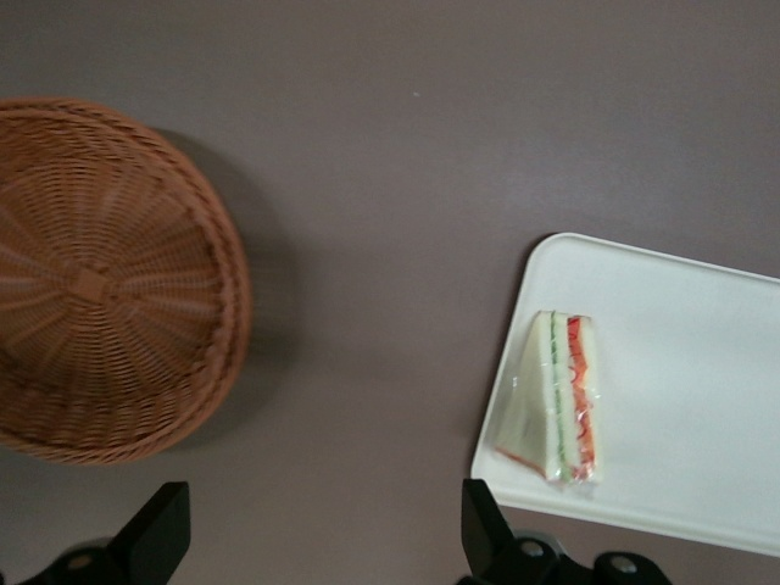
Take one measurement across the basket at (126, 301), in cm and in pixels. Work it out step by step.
Actual span ≈ 27.5 cm
Edge pixels: (125, 117), (125, 460)
Span in pixels = 460 − 117 = 343 px
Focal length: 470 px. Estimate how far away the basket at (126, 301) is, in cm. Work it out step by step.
Distance from the camera = focal length × actual span ÷ span in pixels = 470 × 27.5 ÷ 343 = 37.7 cm
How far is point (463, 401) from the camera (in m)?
0.447
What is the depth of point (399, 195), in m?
0.408
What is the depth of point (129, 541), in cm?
10.8
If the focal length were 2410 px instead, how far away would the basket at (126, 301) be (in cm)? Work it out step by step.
Distance from the camera = focal length × actual span ÷ span in pixels = 2410 × 27.5 ÷ 343 = 193.2 cm
